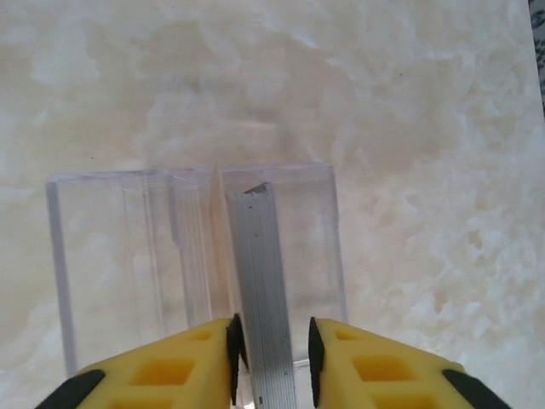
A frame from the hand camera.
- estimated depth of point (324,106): 7.5 in
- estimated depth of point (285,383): 4.2 in
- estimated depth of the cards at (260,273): 4.1 in
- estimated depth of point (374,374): 2.8 in
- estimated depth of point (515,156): 9.1 in
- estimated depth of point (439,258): 8.2 in
